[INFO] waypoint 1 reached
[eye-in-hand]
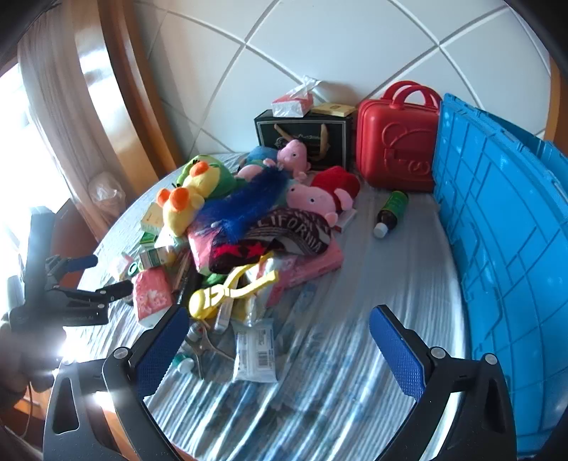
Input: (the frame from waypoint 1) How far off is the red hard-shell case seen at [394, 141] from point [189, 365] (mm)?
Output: 617 millimetres.
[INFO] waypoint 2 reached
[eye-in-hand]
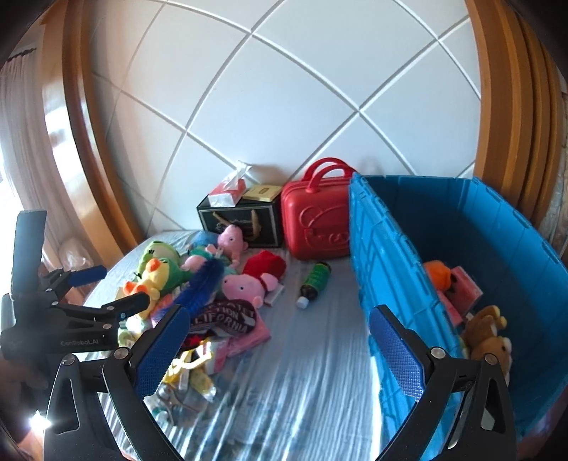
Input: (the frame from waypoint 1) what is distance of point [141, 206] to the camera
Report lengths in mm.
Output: 693 millimetres.
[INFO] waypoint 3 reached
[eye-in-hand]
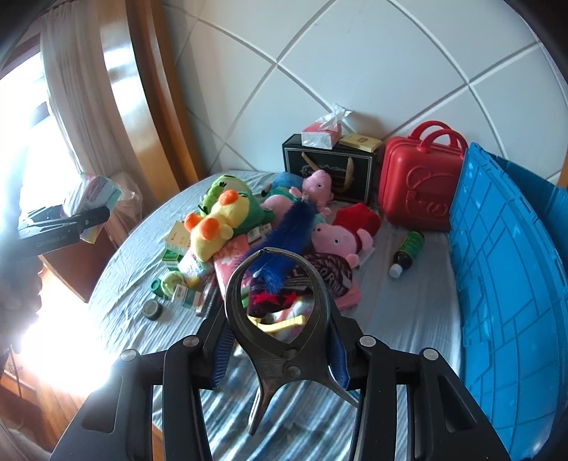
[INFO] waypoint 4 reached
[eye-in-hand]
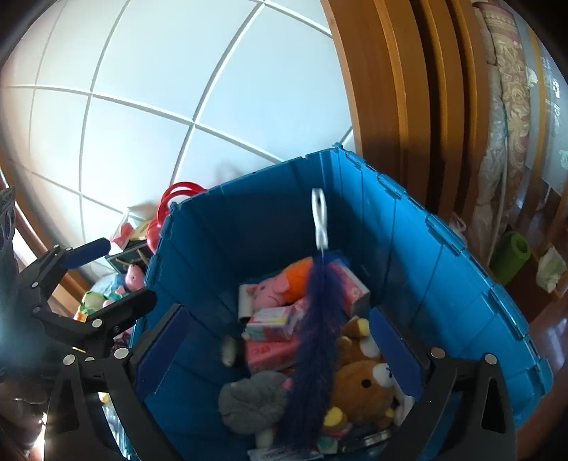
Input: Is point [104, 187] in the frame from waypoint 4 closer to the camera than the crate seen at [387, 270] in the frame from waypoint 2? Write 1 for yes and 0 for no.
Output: 0
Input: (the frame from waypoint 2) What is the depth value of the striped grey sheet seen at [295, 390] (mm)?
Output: 380 millimetres.
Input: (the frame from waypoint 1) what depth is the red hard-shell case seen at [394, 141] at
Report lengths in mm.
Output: 421 millimetres.
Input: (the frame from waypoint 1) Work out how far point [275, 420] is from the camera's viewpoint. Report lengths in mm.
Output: 244 millimetres.
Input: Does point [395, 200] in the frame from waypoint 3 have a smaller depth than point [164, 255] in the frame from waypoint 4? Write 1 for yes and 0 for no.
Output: 0
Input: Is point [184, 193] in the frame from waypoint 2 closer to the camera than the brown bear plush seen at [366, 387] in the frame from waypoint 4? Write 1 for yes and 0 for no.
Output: 0
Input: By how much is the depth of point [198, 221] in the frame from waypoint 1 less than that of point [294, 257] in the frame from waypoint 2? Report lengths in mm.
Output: 271 millimetres.
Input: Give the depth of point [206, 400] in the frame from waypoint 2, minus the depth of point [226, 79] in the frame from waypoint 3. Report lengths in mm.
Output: -274 millimetres.
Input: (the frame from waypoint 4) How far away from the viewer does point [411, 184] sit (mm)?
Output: 549 millimetres.
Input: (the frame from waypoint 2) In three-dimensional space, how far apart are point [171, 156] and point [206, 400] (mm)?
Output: 831 millimetres.
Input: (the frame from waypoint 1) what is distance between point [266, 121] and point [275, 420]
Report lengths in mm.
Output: 694 millimetres.
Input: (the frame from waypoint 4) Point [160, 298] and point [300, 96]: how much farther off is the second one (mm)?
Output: 236 millimetres.
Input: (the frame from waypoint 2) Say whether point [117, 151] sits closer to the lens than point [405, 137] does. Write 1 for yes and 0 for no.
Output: 0
